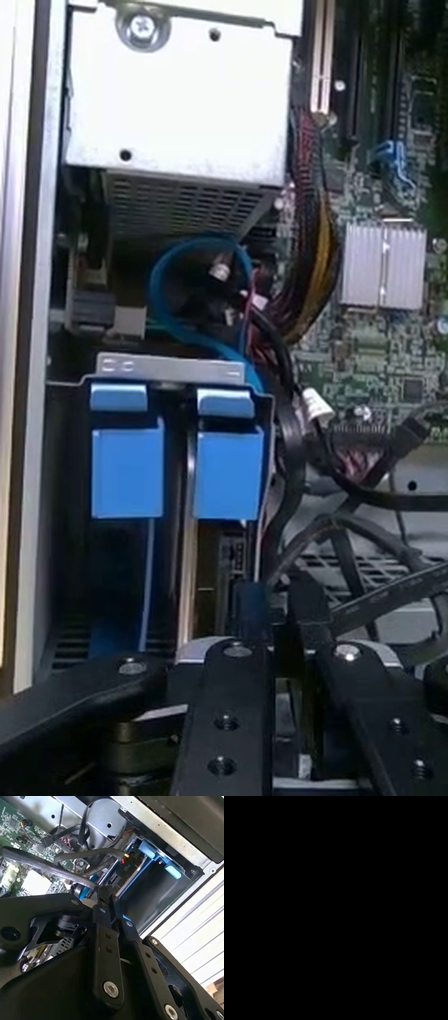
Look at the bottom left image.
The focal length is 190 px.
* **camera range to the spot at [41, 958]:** 38 cm
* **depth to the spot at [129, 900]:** 31 cm
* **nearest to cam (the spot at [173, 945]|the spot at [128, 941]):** The spot at [128, 941]
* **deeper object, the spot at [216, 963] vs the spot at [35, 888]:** The spot at [216, 963]
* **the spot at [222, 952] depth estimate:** 40 cm
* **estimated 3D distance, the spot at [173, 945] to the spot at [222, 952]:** 10 cm
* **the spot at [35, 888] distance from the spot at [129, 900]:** 18 cm
